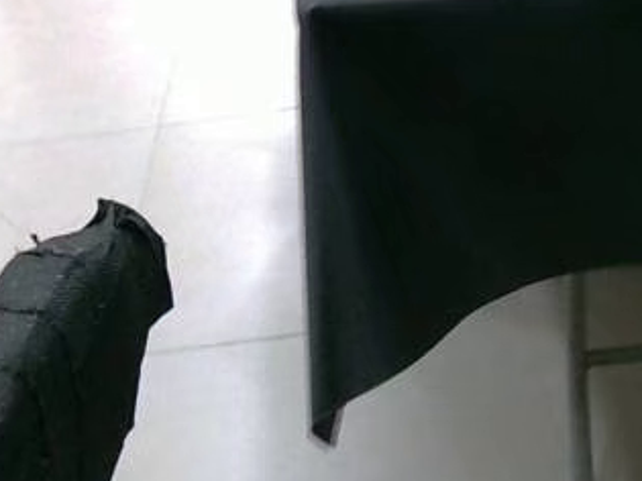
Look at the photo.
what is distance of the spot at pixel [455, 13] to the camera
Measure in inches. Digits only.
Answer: 11.4
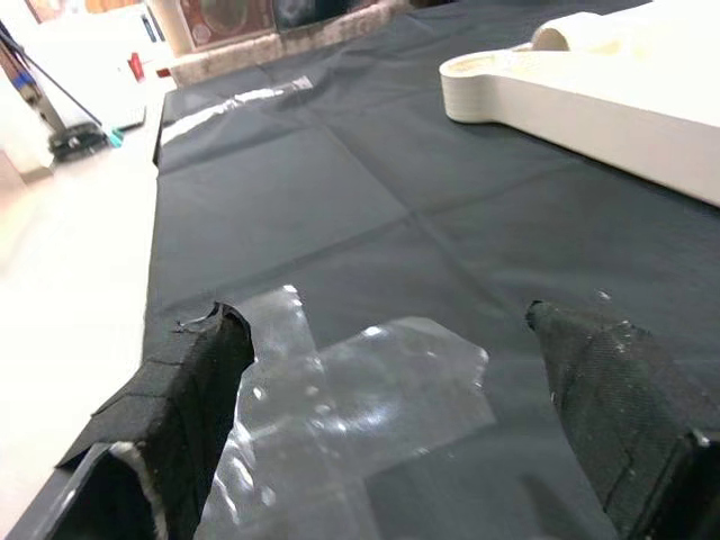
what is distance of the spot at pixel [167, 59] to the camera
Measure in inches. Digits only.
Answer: 37.4
